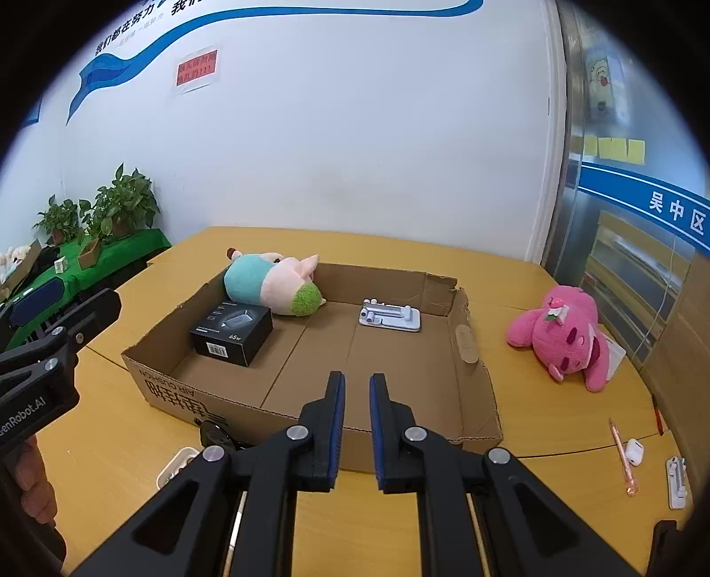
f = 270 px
1. Taking depth into account, what's the distance between the spot at pixel column 501, row 374 and the spot at pixel column 527, row 118?
Options: 87 centimeters | 12 centimeters | 23 centimeters | 45 centimeters
87 centimeters
2. Taking depth into account, what's the distance between the spot at pixel column 554, row 275 and the spot at pixel column 494, row 442?
Options: 169 centimeters | 94 centimeters
94 centimeters
3. Taking depth into account, what's the distance between the spot at pixel column 531, row 243 and the spot at pixel column 212, row 116?
Options: 300 centimeters | 135 centimeters | 201 centimeters
135 centimeters
